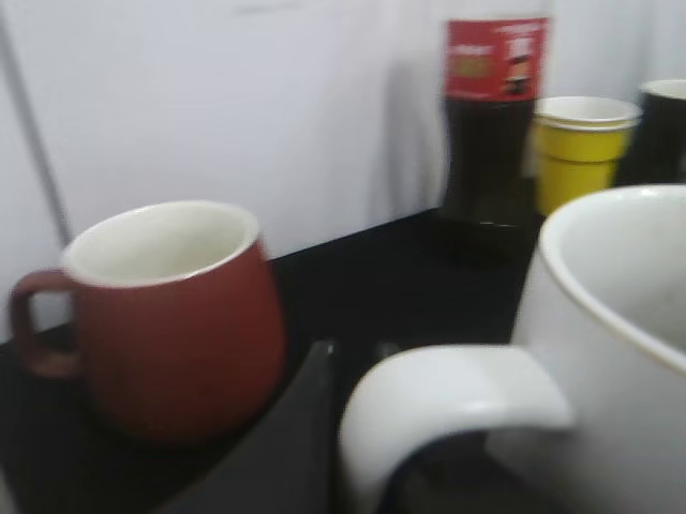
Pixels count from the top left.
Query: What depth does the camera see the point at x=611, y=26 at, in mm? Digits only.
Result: 494
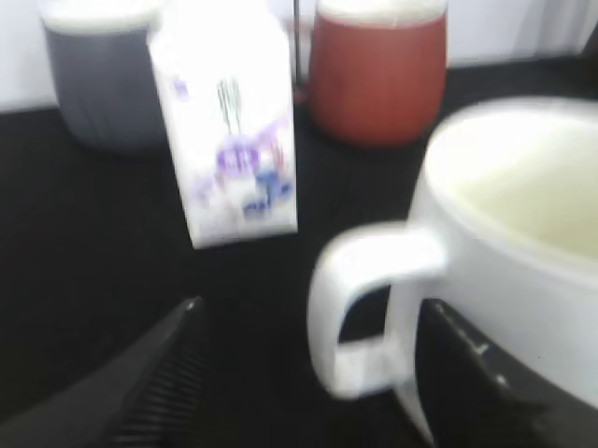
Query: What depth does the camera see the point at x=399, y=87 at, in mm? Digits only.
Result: 270
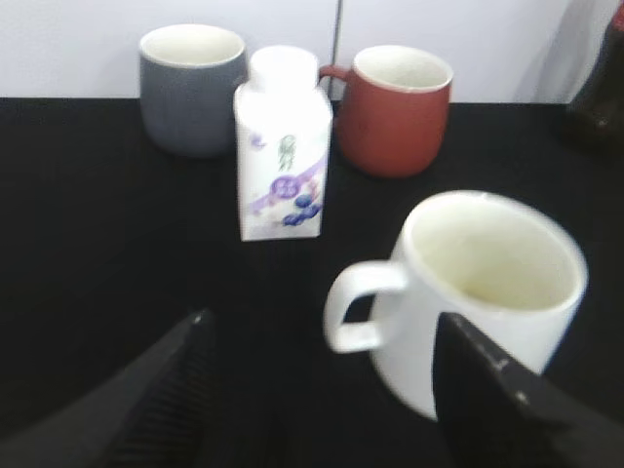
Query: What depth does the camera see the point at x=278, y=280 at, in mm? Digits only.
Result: 302
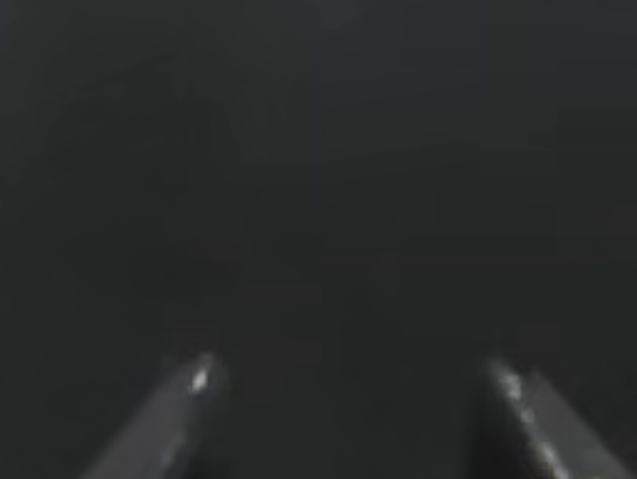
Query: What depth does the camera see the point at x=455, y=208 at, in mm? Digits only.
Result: 358
